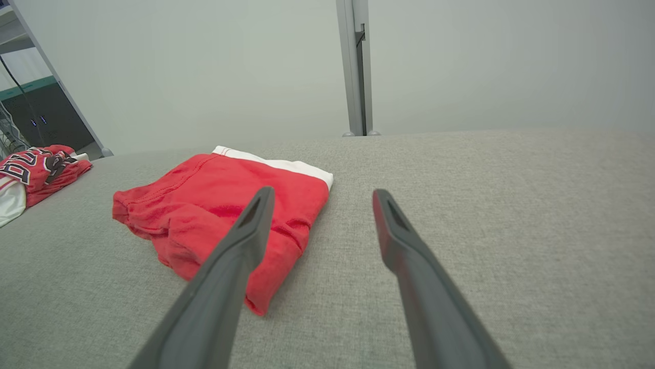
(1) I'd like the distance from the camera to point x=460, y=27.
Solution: 51.8 centimetres.
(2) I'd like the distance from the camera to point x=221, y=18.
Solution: 61.1 centimetres.
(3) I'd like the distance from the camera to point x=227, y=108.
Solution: 75.1 centimetres.
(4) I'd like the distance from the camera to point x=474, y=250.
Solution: 18.9 centimetres.
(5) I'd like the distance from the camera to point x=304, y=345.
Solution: 15.4 centimetres.
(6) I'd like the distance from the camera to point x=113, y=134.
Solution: 91.8 centimetres.
